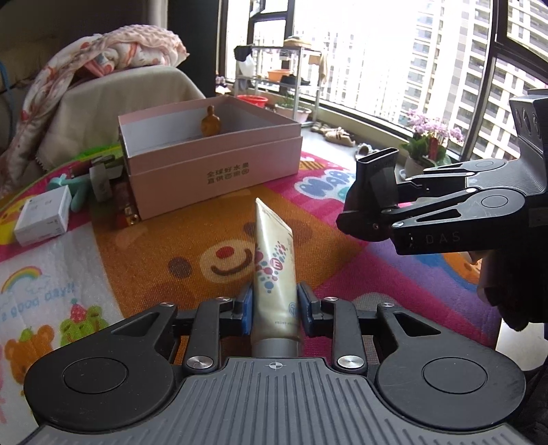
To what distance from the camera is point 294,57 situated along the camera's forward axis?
6.628 feet

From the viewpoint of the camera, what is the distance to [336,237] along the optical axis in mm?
231

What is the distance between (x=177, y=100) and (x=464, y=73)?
2.243 m

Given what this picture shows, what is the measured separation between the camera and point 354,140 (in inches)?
79.71

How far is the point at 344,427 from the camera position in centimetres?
3.9

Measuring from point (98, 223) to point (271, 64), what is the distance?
274.0 centimetres

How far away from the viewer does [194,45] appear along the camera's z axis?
31.59 inches

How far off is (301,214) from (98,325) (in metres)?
0.208

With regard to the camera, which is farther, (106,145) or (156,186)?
(106,145)

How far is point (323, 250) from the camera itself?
21.8 centimetres

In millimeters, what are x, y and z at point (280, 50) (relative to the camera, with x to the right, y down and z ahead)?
(61, -1720, 2090)

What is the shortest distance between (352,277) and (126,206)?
22.6 cm

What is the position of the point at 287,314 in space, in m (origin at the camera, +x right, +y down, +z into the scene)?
(0.006, 0.041, 0.113)

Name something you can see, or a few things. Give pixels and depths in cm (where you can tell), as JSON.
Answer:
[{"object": "white carton", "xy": [45, 215]}, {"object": "teal toy", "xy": [73, 191], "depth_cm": 24.5}, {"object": "cream tube", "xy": [274, 270], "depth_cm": 13.0}, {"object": "open pink box", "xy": [219, 164], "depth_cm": 24.8}]

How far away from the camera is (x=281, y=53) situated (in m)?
2.167

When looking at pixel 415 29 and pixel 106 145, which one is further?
pixel 415 29

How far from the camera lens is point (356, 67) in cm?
203.5

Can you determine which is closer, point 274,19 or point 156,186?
point 156,186
